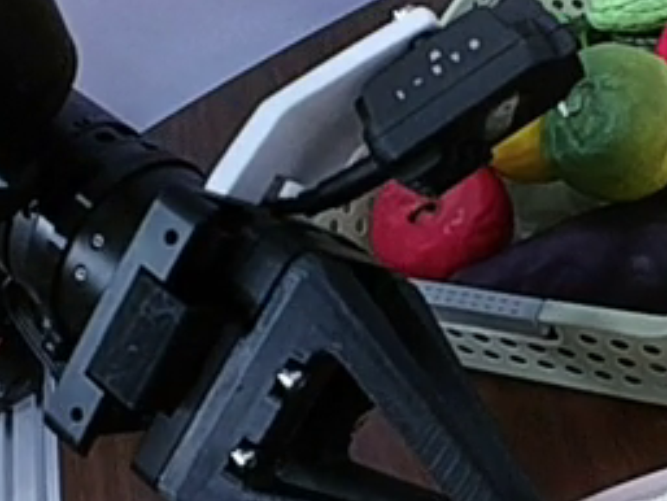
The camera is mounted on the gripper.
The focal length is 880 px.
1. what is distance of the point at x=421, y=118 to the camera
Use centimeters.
Around 19.8 cm
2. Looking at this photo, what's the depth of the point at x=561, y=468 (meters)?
Around 0.391 m
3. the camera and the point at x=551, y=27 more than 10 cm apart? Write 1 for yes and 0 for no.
1
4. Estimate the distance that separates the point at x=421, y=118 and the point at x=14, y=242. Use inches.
Around 4.5 in
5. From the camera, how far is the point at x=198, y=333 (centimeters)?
Around 19.2 cm
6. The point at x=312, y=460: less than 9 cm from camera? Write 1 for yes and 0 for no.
0
